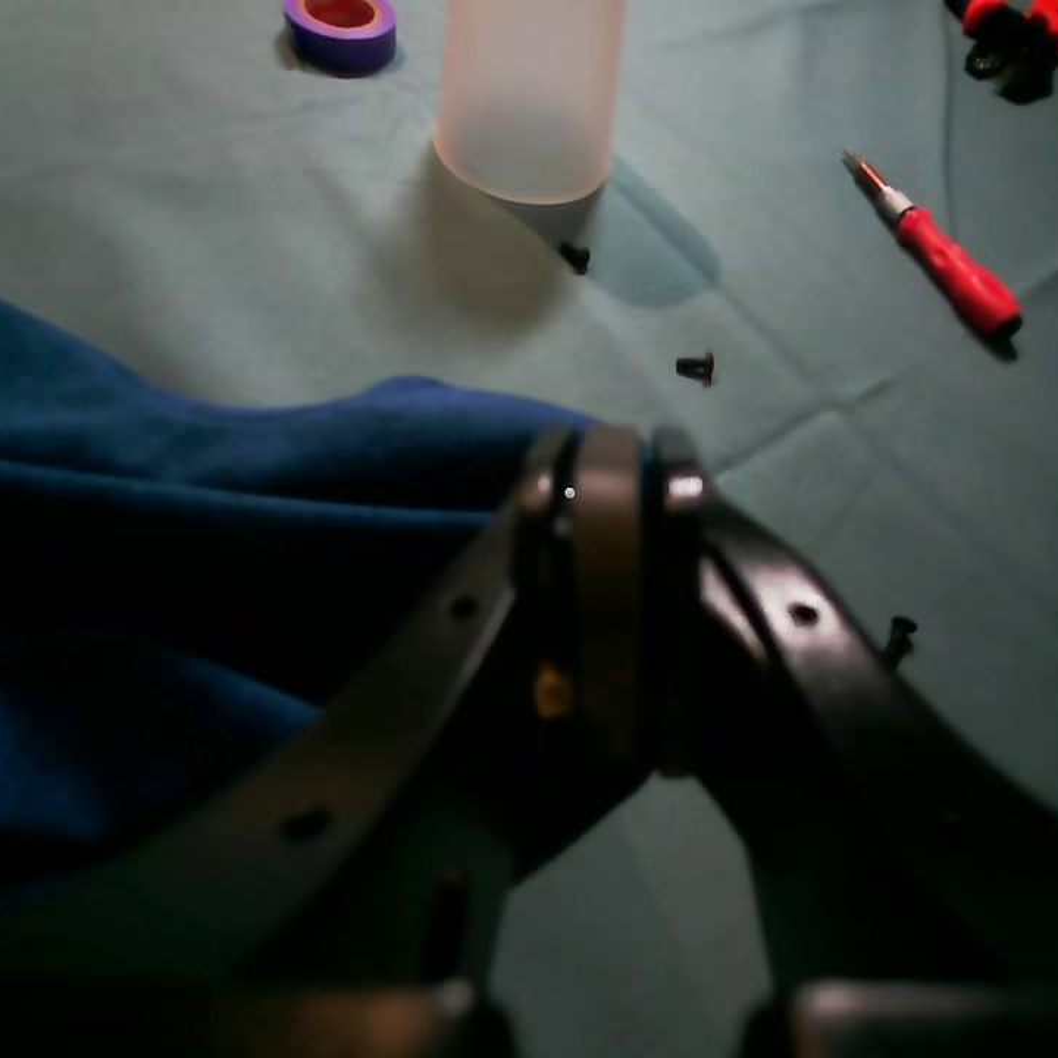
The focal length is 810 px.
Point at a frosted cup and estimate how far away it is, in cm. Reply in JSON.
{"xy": [531, 53], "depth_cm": 31.8}
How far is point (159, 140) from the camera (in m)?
0.327
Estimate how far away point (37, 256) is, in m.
0.279
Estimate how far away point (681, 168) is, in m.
0.404
